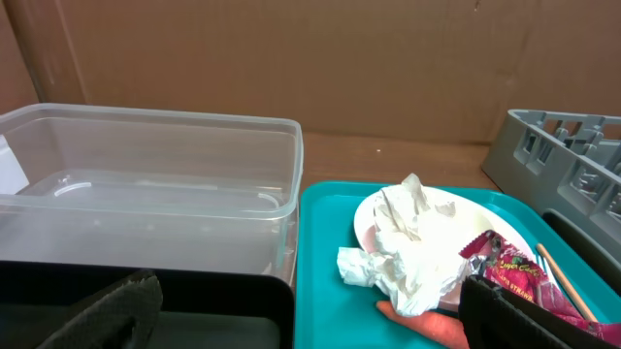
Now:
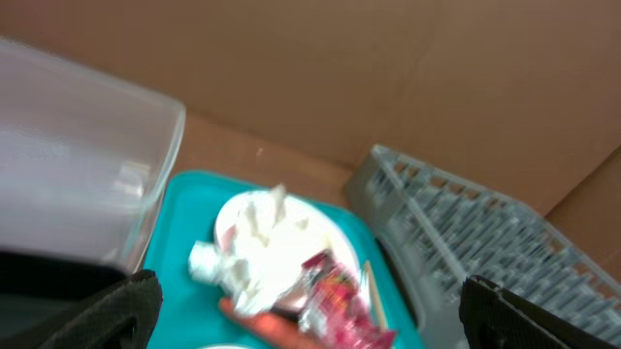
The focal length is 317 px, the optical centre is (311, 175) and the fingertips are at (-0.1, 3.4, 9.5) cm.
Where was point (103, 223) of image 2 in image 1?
[253, 241]
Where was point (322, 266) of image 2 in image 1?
[487, 251]
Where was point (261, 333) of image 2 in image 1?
[433, 333]
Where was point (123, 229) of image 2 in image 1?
[271, 243]
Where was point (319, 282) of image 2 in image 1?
[488, 271]
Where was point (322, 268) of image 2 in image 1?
[488, 253]
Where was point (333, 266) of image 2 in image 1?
[502, 249]
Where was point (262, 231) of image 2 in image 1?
[405, 225]
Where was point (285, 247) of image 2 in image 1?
[437, 238]
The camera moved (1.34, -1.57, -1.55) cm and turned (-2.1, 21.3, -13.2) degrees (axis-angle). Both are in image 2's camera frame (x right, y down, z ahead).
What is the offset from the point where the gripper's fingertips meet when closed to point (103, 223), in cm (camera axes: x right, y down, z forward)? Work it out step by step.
Match in image 1: (253, 241)
Lens distortion: small
With the camera's turn undone = (253, 241) rotated by (2.1, -21.3, 13.2) degrees = (102, 206)
Parallax in y = 206 − 223 = -17 px
Pixels from centre = 206 − 175 = 31 px
Depth = (focal length × move down − pixels from centre × move ahead) / parallax = (317 × (-1.57) − 31 × (-1.55)) / (-17) = (-497.69 − (-48.05)) / (-17) = -449.64 / (-17) = 26.4 cm
Right of the camera ≈ -17.5 cm
Down from the camera ≈ 4.1 cm
Offset = (right, down, depth) − fingertips = (-17.5, 4.1, 26.4) − (-0.1, 3.4, 9.5) = (-17.4, 0.7, 16.9) cm
Is that point where the fingertips would close? no
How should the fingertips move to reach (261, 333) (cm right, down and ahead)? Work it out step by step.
Match in image 1: (433, 333)
Lens distortion: small, but the shift is too small to rely on once the turn is undone
Depth by eye ≈ 28.2 cm
Right of the camera ≈ -4.5 cm
Down from the camera ≈ 14.2 cm
Offset = (right, down, depth) − fingertips = (-4.5, 14.2, 28.2) − (-0.1, 3.4, 9.5) = (-4.4, 10.8, 18.7) cm
Is that point where the fingertips would close? no
